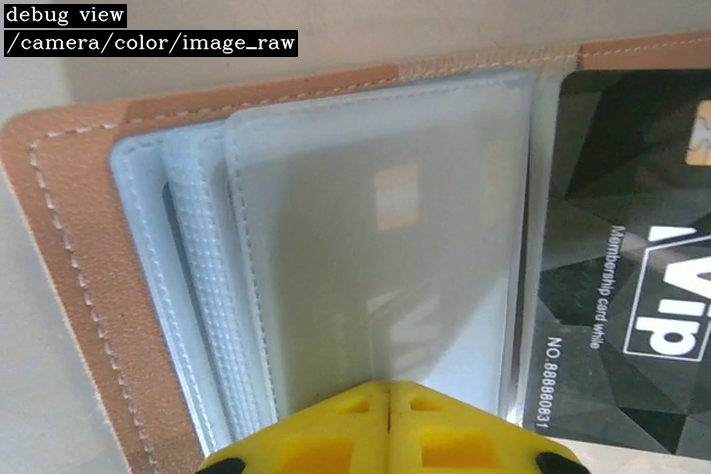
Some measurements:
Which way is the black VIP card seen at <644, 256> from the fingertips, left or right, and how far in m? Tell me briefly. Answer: 0.050m to the right.
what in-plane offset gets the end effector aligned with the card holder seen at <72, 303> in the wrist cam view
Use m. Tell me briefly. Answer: Just 0.045m to the left and 0.034m up.
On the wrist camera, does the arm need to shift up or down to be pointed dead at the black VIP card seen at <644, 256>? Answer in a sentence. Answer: Move the hand up.
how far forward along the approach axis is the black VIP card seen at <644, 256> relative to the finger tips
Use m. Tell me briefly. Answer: 0.012m.
